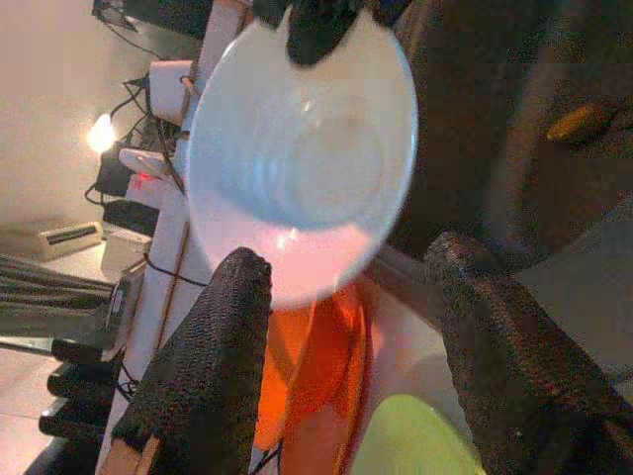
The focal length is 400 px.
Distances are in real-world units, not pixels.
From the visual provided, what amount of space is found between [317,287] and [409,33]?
1.382 feet

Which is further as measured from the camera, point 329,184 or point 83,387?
point 83,387

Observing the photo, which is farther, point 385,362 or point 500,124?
point 500,124

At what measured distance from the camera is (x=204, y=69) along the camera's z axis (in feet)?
1.64

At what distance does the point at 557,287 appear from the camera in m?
0.17

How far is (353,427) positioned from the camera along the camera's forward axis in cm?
32.9

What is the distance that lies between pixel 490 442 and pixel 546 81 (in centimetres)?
51.6

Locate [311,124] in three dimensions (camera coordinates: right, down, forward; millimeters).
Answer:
(-4, -71, 245)

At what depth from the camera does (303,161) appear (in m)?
0.25

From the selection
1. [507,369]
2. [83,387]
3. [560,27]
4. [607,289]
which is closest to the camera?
[507,369]

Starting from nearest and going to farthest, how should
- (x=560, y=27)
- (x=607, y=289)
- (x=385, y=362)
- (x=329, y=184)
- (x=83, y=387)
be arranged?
(x=607, y=289) → (x=329, y=184) → (x=385, y=362) → (x=560, y=27) → (x=83, y=387)

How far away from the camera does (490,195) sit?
1.555 ft

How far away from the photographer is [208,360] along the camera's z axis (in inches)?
2.53

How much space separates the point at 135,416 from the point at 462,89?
1.670 ft

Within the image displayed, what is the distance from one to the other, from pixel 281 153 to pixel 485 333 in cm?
20.5

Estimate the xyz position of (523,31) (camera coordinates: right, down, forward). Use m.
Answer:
(0.249, -0.250, 0.473)

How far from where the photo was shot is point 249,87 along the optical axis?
247 mm

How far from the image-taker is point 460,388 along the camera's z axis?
0.273ft

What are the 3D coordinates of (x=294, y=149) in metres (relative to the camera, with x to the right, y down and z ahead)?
(-0.014, -0.056, 0.252)

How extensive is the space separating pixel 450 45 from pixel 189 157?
0.37 metres

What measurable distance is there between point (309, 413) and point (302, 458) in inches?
3.08

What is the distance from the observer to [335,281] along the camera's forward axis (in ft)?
0.61

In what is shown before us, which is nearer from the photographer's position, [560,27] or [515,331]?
[515,331]
